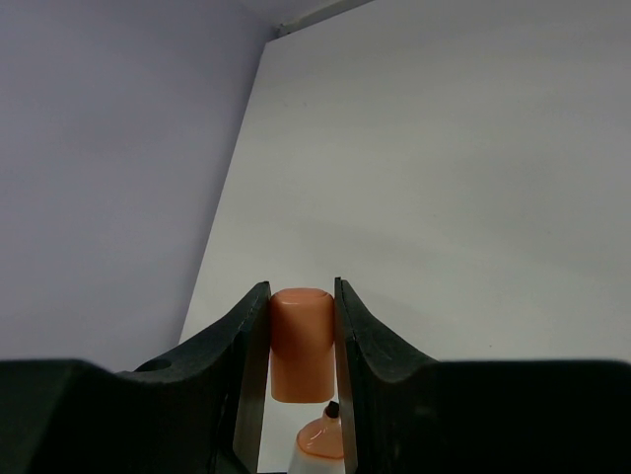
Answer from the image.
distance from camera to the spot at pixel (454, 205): 35.1 centimeters
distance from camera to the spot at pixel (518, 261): 29.9 centimeters
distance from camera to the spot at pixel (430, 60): 41.0 centimeters
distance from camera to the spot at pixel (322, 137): 51.9 centimeters
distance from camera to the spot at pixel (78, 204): 58.4 centimeters
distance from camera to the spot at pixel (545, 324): 27.6 centimeters
